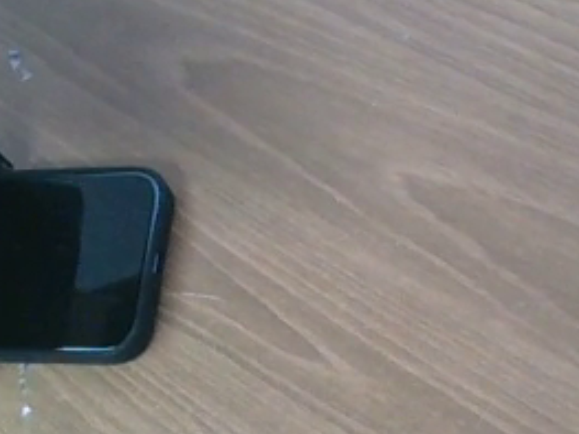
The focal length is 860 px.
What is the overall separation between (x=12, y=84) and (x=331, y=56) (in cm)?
14.2

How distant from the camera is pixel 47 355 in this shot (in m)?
0.319

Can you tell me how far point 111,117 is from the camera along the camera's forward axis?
36.8 cm

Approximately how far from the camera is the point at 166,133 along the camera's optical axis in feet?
1.167

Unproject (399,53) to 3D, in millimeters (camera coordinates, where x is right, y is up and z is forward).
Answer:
(43, 62, 337)

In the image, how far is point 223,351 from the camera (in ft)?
1.004

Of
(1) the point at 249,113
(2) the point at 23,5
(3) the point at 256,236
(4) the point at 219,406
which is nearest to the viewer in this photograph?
(4) the point at 219,406

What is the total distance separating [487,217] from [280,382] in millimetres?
91

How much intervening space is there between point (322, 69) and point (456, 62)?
5.2cm

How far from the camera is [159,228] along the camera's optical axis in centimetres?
32.6

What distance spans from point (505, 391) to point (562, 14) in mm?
145

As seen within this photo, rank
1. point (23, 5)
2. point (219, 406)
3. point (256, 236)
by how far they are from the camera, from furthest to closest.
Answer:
point (23, 5) → point (256, 236) → point (219, 406)

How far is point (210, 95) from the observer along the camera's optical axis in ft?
1.170

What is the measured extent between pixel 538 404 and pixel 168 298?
0.139m

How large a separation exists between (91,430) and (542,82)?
0.670 feet

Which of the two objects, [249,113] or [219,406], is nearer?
[219,406]

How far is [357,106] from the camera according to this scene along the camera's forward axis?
0.332 m

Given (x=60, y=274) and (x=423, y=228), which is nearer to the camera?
(x=423, y=228)

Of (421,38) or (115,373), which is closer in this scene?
(115,373)

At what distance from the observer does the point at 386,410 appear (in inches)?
10.93

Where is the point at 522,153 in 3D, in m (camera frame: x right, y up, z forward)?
(0.082, 0.023, 0.302)

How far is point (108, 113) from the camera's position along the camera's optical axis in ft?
1.211

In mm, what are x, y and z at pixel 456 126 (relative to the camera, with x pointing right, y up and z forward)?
(61, 33, 316)
